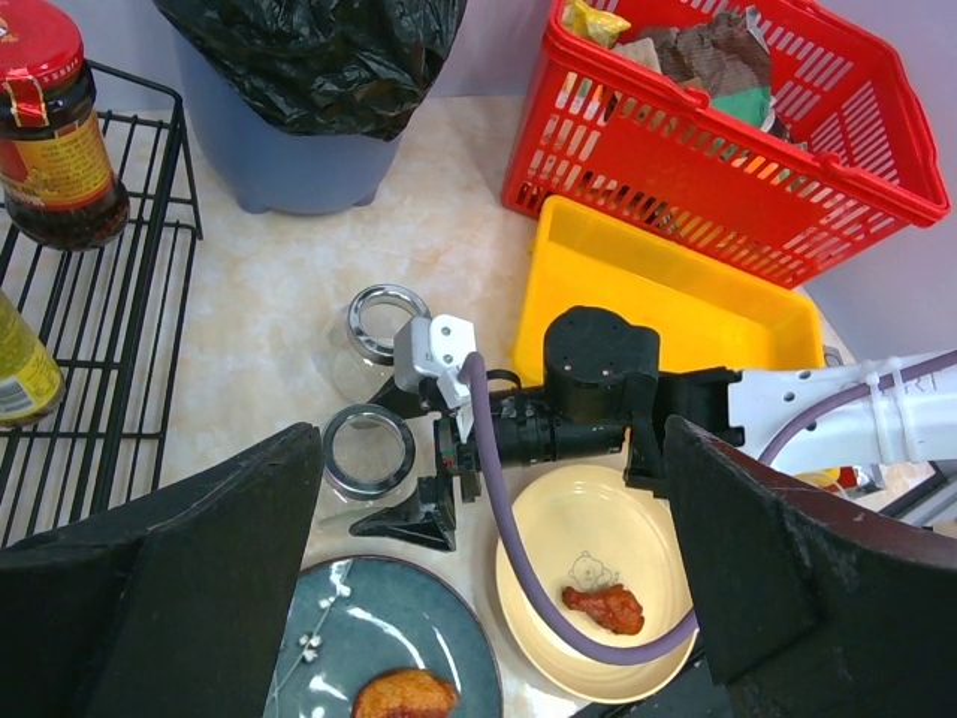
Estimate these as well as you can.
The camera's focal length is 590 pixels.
If the camera wanted to lean toward the red-lidded jar at (65, 195), which way would it lean, right or left?
[A] right [B] left
[B] left
To close the horizontal gap between the red-lidded jar at (65, 195) and the gripper by moving only the red-lidded jar at (65, 195), should it be shifted left or right?
[A] right [B] left
[A] right
